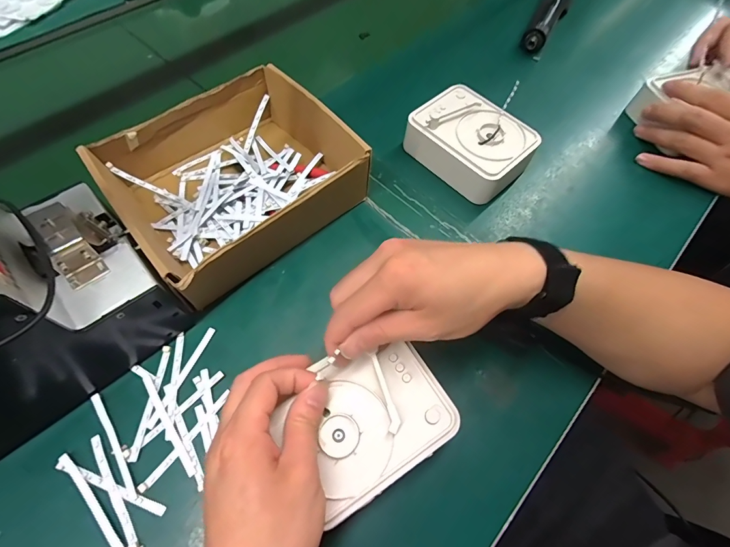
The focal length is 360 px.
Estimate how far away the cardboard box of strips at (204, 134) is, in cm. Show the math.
Endpoints: (131, 236), (325, 105)
Actual span ≈ 23.5 cm
Span in the image = √((325 - 131)² + (236 - 105)²) = 234 px
Distance from the camera = focal length · actual span / span in the image = 360 · 23.5 / 234 = 36.2 cm
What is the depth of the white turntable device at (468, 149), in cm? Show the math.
Endpoints: (421, 105), (516, 178)
Actual span ≈ 13.7 cm
Span in the image = √((516 - 421)² + (178 - 105)²) = 120 px
Distance from the camera = focal length · actual span / span in the image = 360 · 13.7 / 120 = 41.1 cm
